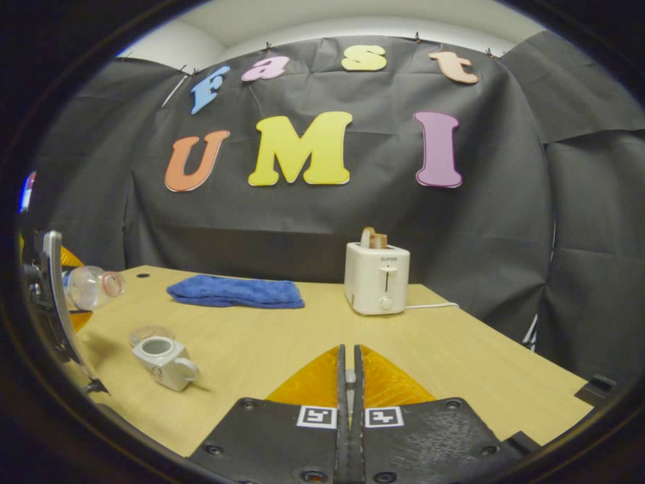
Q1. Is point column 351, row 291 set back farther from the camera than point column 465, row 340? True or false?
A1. true

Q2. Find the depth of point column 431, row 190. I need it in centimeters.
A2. 66 cm

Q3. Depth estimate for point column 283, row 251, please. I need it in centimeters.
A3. 76 cm

